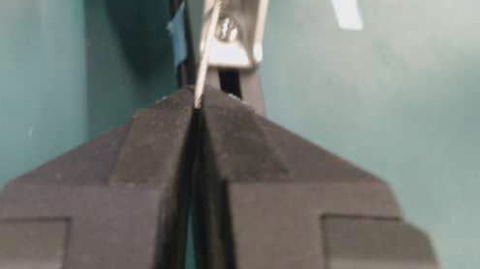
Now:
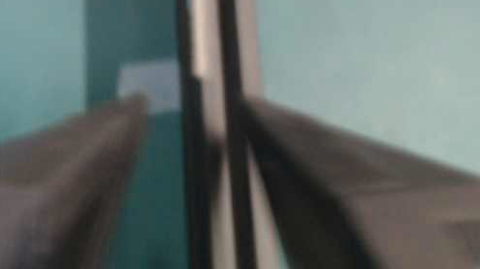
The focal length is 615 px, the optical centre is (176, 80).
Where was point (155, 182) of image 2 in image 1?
out of view
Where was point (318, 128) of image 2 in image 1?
on the gripper
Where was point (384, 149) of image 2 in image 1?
on the gripper
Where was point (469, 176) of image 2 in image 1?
on the gripper
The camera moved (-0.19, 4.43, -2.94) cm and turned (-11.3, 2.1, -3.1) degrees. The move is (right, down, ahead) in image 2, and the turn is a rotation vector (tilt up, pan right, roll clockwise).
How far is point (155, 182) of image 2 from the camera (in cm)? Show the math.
Same point in image 1: out of view, so can't triangulate
Depth by eye ≈ 20.1 cm
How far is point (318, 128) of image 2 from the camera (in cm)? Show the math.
Same point in image 1: it moves with the camera, so can't triangulate
Depth by eye ≈ 12.8 cm
